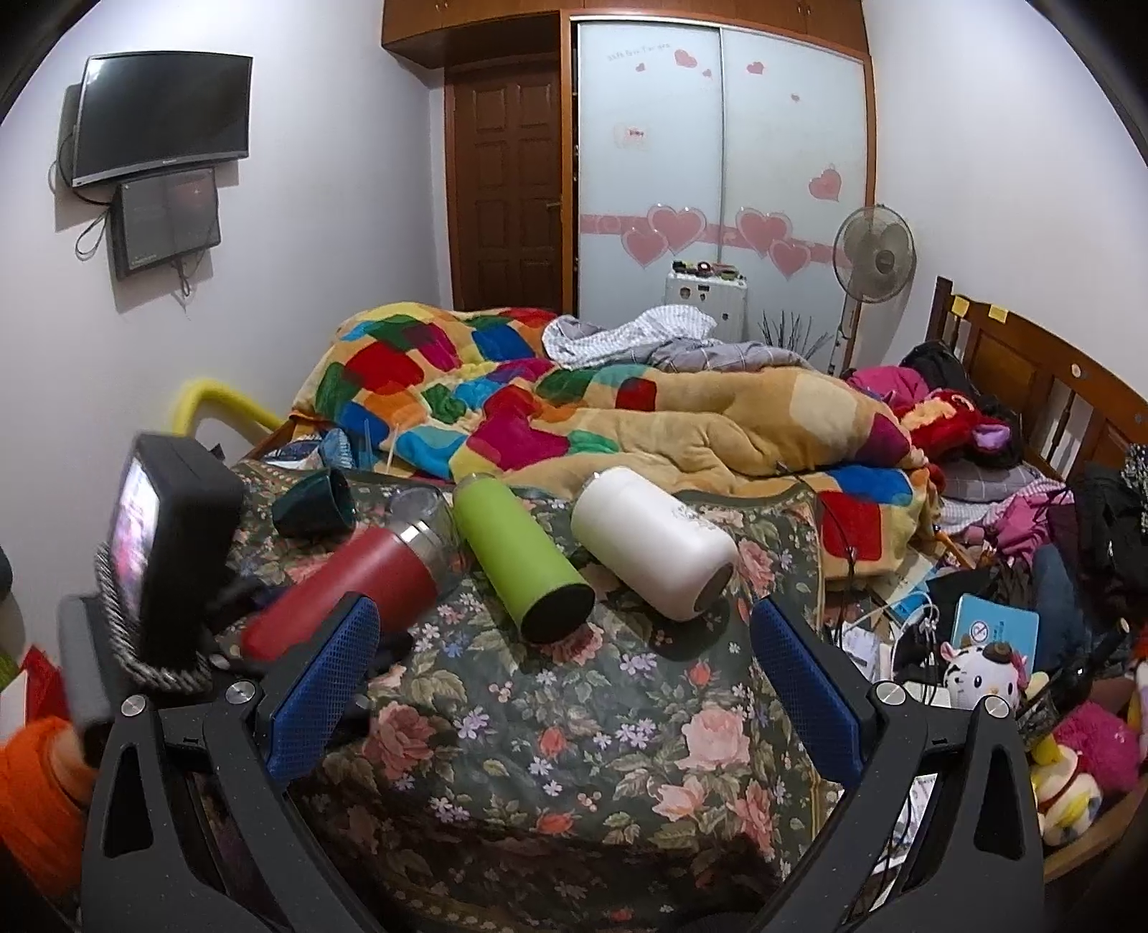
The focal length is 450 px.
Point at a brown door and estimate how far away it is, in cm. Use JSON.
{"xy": [504, 179], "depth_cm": 238.2}
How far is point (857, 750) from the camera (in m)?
0.061
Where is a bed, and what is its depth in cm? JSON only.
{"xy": [646, 433], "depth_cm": 75.7}
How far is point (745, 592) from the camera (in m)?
0.382
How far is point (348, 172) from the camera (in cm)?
161.8
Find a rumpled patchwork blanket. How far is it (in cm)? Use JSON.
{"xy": [504, 403], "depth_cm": 82.1}
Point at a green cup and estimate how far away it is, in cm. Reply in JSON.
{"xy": [519, 557], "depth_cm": 34.7}
